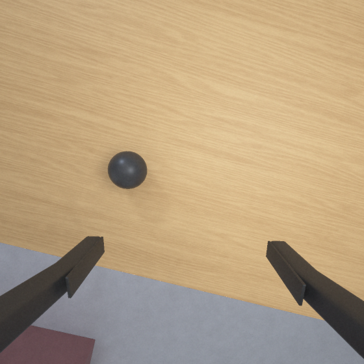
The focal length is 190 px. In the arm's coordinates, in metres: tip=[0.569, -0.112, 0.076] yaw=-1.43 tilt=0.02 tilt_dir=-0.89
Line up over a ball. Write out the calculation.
Ball: pixel (127, 169)
Going straight down, the gripper lands at: (183, 191)
Error right in the picture ≈ -0.058 m
Error up in the picture ≈ 0.032 m
Picture right, in the arm's axes = (cos(yaw), sin(yaw)) = (cos(-1.43), sin(-1.43)) = (0.140, -0.990)
Picture up, in the arm's axes = (-sin(yaw), cos(yaw)) = (0.990, 0.140)
Move = error right × picture right + error up × picture up = -0.058 × (0.140, -0.990) + 0.032 × (0.990, 0.140) = (0.024, 0.062) m
New position = tip + move = (0.569, -0.112) + (0.024, 0.062) = (0.593, -0.050) m
Length of the move = √(0.024² + 0.062²) = 0.066 m
Already lined up (within 0.02 m)? 0.066 ≥ 0.02, so no
